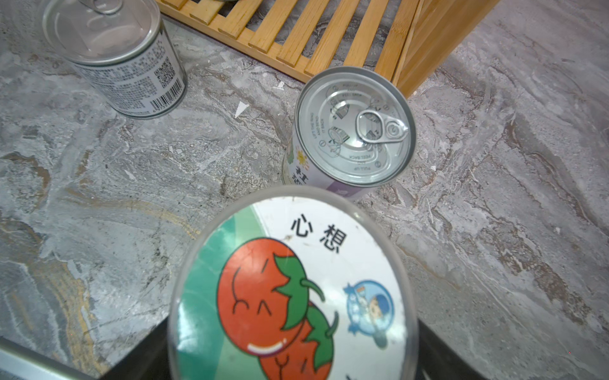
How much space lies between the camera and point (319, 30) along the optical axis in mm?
241

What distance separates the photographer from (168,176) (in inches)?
7.42

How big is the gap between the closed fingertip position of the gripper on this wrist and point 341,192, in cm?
6.7

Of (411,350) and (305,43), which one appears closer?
(411,350)

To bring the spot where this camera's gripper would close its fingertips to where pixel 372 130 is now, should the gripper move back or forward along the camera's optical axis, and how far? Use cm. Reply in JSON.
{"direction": "forward", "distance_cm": 3.6}

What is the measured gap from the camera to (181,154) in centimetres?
19.5

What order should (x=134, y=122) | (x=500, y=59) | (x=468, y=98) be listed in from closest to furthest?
(x=134, y=122) → (x=468, y=98) → (x=500, y=59)

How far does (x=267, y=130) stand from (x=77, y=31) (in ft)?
0.49

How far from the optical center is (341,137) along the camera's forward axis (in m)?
0.13

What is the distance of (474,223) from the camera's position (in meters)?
0.21

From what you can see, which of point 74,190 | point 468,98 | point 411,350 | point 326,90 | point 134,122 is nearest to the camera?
point 411,350

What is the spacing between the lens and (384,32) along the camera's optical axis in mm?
260

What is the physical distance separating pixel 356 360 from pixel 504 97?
349 mm

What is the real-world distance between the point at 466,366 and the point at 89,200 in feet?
0.81

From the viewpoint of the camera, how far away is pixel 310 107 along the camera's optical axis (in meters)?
0.13

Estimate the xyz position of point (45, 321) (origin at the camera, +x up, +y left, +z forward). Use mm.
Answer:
(-90, 176, 151)

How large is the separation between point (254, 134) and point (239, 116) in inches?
0.94

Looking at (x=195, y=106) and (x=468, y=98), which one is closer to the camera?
(x=195, y=106)

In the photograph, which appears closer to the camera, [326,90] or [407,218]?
[326,90]

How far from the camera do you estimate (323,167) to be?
0.12 meters

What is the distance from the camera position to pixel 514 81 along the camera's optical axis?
0.27 metres

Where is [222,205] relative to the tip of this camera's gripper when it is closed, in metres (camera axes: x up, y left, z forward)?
(0.035, 0.062, 0.092)

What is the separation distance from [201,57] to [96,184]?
0.15m

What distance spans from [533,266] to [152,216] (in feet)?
1.18

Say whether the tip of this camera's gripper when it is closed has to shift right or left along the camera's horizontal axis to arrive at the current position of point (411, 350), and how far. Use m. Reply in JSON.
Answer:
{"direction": "right", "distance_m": 0.039}

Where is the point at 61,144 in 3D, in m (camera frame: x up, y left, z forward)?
(0.034, 0.200, 0.184)

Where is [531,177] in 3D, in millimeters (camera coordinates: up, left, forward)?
(10, -267, 237)
